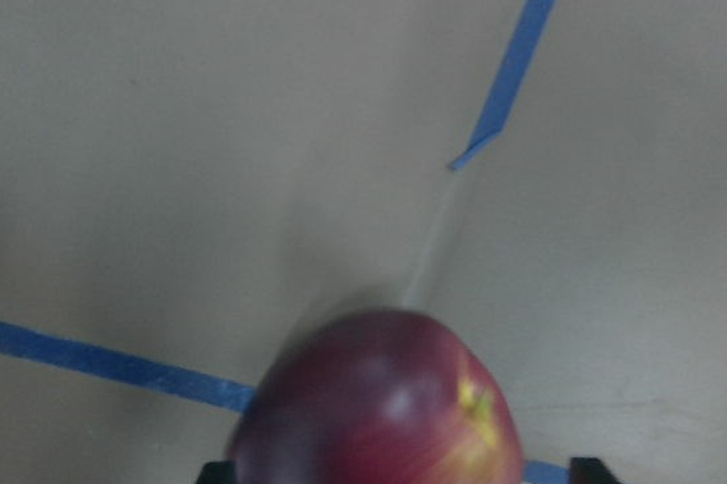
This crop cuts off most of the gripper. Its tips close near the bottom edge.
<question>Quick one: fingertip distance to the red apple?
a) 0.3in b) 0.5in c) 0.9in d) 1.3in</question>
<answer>d</answer>
